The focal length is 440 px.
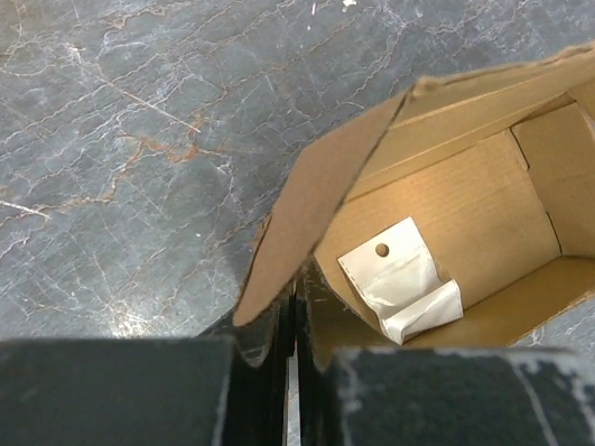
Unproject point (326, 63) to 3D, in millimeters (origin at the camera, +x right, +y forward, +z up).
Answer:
(17, 258, 95)

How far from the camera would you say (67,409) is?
32 mm

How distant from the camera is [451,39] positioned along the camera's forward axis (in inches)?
10.77

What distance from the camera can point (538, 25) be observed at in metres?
0.286

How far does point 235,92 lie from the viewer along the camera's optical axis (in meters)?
0.247

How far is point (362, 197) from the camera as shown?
9.75 inches

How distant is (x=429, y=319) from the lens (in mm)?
245

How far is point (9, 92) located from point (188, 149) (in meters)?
0.097

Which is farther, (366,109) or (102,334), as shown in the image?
(366,109)

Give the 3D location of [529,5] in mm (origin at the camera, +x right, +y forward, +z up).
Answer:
(156, 286, 147)

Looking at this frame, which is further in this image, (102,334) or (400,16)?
(400,16)

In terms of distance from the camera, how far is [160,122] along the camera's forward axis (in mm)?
239

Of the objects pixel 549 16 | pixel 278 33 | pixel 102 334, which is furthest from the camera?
pixel 549 16

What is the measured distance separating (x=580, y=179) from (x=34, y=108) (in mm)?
299

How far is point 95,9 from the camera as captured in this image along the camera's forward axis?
23.8 cm

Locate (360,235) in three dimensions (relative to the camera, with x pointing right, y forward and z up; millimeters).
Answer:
(35, 247, -7)

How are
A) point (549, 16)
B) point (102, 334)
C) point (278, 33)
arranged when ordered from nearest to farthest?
point (102, 334), point (278, 33), point (549, 16)

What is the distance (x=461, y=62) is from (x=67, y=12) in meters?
0.233

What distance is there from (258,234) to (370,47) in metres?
0.133

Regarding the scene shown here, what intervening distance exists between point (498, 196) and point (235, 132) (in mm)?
161

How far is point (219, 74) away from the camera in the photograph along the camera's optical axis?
0.246 metres

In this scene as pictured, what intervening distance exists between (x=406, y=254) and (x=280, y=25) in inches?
6.03

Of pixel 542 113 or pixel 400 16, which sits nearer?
pixel 542 113
